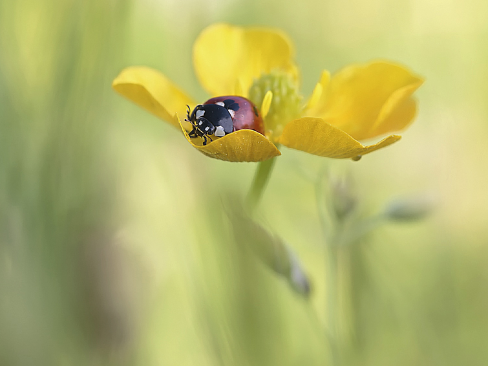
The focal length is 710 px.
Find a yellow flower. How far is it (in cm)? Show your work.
Position in the image: (280, 98)
Endpoints: (117, 77), (415, 114)
Apparent size = sqrt((415 - 117)^2 + (114 - 77)^2) = 300 px
Actual size ≈ 2.7 cm
Distance = focal length * actual size / apparent size = 710 * 2.7 / 300 = 6.4 cm
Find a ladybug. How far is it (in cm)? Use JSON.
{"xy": [223, 118], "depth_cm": 5.6}
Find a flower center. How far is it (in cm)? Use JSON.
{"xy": [279, 101], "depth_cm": 6.7}
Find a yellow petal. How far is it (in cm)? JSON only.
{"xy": [326, 139], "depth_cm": 5.2}
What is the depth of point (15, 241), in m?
0.058
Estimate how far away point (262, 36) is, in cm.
7.0
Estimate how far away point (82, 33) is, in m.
0.062
